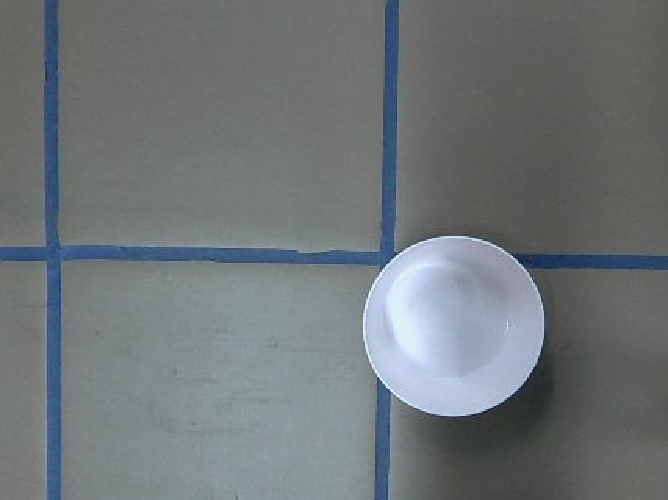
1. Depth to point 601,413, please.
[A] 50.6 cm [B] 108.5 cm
A
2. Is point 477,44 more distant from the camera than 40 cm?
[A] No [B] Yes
B
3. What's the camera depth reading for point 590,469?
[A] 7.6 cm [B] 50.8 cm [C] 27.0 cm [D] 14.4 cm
B
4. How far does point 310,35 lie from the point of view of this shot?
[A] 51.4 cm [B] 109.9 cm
A
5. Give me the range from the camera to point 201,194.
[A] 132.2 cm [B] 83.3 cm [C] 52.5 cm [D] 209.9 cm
C
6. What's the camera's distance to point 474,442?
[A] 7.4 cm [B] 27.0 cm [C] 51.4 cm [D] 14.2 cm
C
